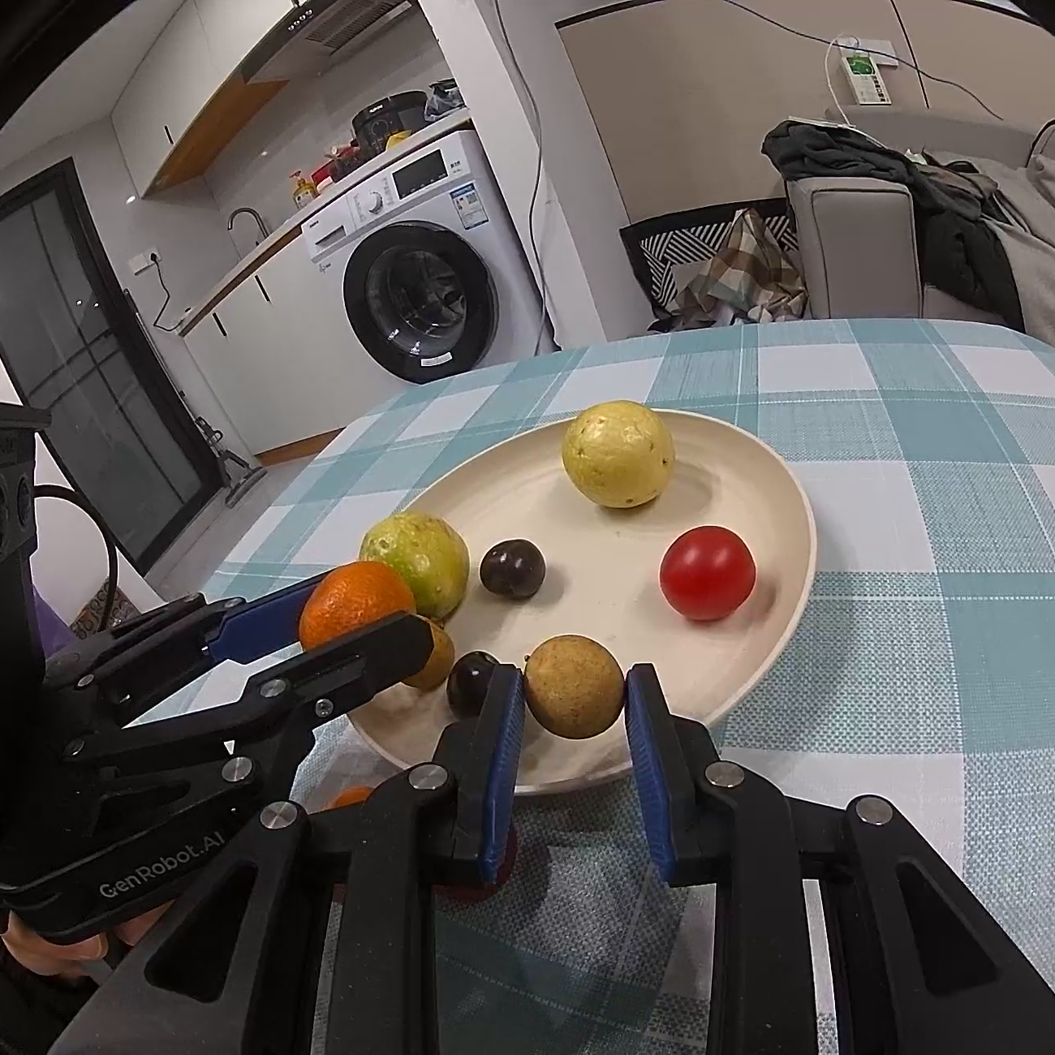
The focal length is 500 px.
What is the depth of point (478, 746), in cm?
8.9
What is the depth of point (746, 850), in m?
0.061
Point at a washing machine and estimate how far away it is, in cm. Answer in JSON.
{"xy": [456, 247], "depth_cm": 97.6}
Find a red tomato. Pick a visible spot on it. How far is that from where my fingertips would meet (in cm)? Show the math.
Where the fingertips would meet: at (576, 698), depth ≈ 12.9 cm
Red tomato: at (708, 569), depth ≈ 15.2 cm
Ahead = object depth - fingertip depth = 15.2 - 12.9 = 2.3 cm
Right of the fingertips ≈ 4.1 cm
Down from the fingertips ≈ -3.4 cm
Total distance = sqrt(ahead^2 + right^2 + down^2) = sqrt(2.3^2 + 4.1^2 + (-3.4)^2) = 5.8 cm
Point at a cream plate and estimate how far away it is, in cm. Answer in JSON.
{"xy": [600, 591], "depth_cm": 19.7}
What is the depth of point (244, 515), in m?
1.798
